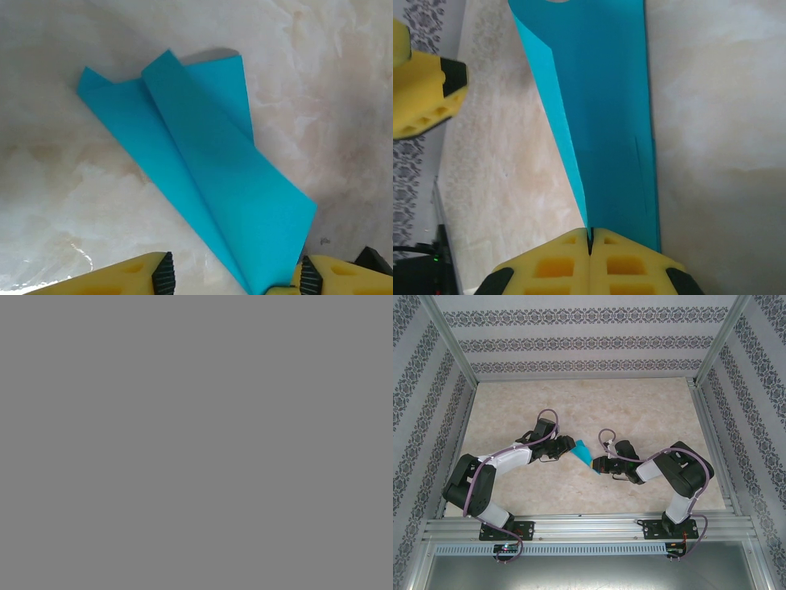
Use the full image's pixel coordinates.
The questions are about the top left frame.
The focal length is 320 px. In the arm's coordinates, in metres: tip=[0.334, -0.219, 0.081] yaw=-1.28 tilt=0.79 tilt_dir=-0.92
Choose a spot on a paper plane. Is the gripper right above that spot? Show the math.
Paper plane: pixel (216, 191)
Spot straight below the gripper: (136, 208)
Offset right in the picture ~ 0.033 m
Offset up in the picture ~ 0.004 m
Picture right, in the arm's axes = (cos(yaw), sin(yaw)) = (cos(-1.28), sin(-1.28)) = (0.287, -0.958)
Picture up, in the arm's axes = (-sin(yaw), cos(yaw)) = (0.958, 0.287)
Move = offset right * picture right + offset up * picture up = 0.033 * (0.287, -0.958) + 0.004 * (0.958, 0.287) = (0.013, -0.030) m
New position = tip + move = (0.334, -0.219) + (0.013, -0.030) = (0.347, -0.249) m
Distance to move = sqrt(0.013**2 + (-0.030)**2) = 0.033 m
Lined up (within 0.02 m)? 0.033 >= 0.02, so no
